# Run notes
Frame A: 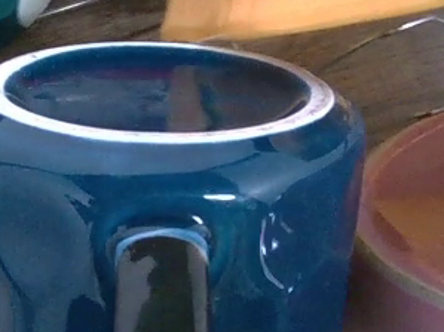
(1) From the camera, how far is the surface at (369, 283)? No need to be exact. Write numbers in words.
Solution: One hundred thirty-four millimetres.
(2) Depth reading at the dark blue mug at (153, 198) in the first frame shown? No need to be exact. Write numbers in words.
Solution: Eighty-eight millimetres.
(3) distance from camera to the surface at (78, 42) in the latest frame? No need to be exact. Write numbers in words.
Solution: Two hundred forty-three millimetres.
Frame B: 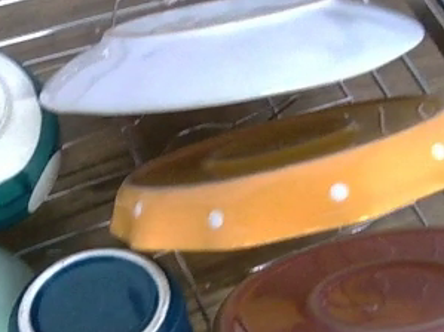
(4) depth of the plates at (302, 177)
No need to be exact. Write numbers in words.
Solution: Two hundred twenty-nine millimetres.
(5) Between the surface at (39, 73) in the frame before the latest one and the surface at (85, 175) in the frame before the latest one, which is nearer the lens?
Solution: The surface at (85, 175) in the frame before the latest one.
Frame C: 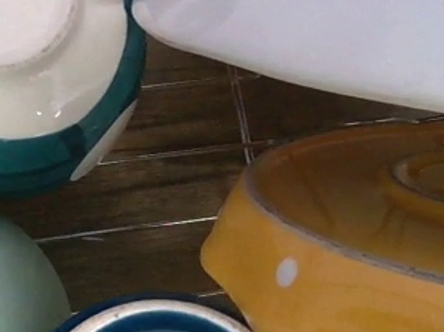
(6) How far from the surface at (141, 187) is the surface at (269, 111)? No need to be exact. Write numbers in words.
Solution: Seventy-six millimetres.
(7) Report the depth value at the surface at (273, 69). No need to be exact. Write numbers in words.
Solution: One hundred twenty-nine millimetres.
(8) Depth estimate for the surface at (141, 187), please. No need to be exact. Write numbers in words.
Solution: Two hundred sixty-five millimetres.
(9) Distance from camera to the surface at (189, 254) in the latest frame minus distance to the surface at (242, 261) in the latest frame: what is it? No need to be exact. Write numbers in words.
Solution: One hundred six millimetres.
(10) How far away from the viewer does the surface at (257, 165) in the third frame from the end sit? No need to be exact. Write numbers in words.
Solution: Ninety-five millimetres.
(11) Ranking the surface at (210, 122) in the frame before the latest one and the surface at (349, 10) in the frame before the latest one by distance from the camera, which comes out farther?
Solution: The surface at (210, 122) in the frame before the latest one.
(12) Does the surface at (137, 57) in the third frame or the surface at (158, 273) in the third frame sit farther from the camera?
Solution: The surface at (158, 273) in the third frame.
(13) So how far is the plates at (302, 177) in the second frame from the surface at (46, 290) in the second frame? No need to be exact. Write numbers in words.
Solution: One hundred twenty-nine millimetres.
